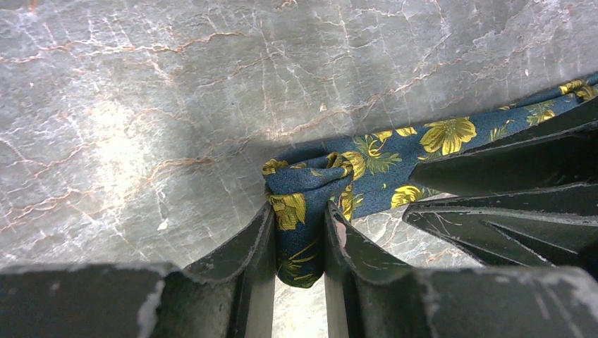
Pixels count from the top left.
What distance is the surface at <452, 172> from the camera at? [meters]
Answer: 0.162 m.
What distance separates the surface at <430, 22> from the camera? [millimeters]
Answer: 186 mm.
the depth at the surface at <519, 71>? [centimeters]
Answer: 22.3 cm.
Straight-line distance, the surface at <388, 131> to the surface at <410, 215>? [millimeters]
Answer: 57 mm.
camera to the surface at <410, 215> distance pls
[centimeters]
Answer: 15.2 cm.
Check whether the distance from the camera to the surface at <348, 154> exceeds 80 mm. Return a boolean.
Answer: True
